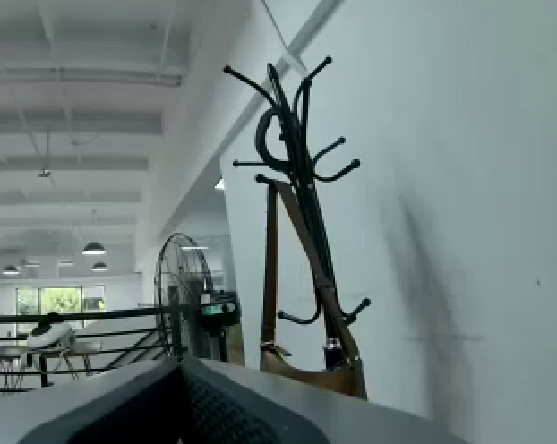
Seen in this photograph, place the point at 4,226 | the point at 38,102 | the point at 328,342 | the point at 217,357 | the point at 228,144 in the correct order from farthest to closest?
the point at 4,226 > the point at 38,102 > the point at 228,144 > the point at 217,357 > the point at 328,342

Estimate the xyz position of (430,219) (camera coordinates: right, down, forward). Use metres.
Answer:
(0.443, -0.008, 0.801)

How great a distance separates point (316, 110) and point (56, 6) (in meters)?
2.417

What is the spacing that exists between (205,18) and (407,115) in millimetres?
2154

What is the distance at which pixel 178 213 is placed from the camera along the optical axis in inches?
124.21

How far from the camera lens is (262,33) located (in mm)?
1386

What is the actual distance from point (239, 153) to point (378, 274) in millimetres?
1219

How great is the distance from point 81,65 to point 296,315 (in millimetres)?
2843

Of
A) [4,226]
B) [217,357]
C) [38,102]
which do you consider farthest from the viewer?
[4,226]

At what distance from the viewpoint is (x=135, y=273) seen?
4703mm

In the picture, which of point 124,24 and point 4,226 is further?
point 4,226

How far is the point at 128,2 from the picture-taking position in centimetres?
176.0

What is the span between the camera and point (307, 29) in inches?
44.88

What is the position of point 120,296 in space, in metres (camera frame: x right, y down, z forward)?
(-2.961, 1.489, 4.508)

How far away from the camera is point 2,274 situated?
359.9 centimetres

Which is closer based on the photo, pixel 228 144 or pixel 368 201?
pixel 368 201

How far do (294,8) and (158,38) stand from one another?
6.159ft

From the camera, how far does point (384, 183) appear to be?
0.931 metres

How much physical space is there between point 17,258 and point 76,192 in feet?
6.703

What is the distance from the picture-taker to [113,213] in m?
4.722

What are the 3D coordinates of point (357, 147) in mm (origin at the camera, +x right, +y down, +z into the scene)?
(293, -265, 1016)

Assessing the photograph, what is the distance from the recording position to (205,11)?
79.95 inches

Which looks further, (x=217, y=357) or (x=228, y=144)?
(x=228, y=144)
